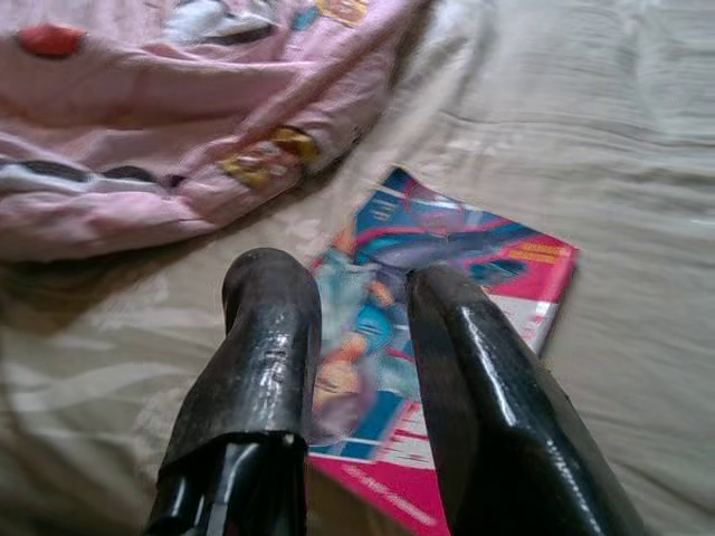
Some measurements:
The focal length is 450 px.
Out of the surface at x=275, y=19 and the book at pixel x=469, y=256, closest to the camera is the book at pixel x=469, y=256.
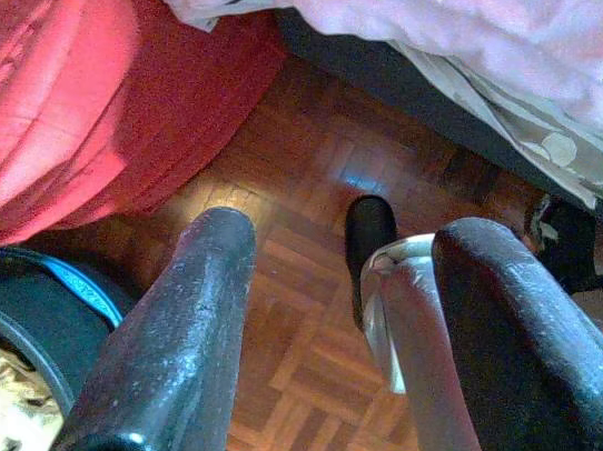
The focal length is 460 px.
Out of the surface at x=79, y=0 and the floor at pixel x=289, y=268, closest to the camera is the surface at x=79, y=0.
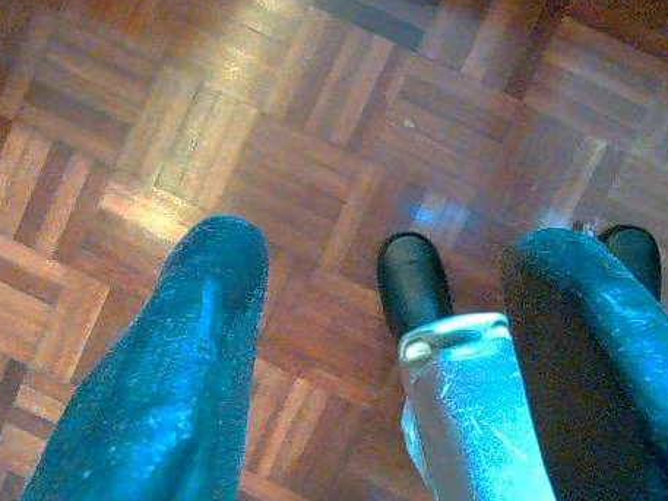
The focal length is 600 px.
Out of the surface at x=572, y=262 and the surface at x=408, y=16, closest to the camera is the surface at x=572, y=262.
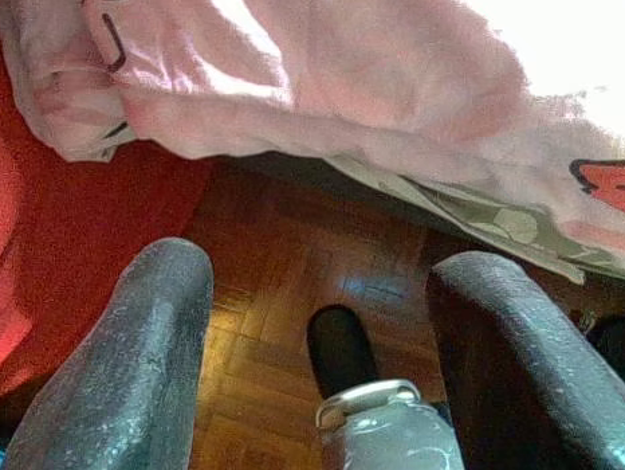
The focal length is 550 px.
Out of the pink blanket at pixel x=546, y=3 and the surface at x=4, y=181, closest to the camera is the pink blanket at pixel x=546, y=3.
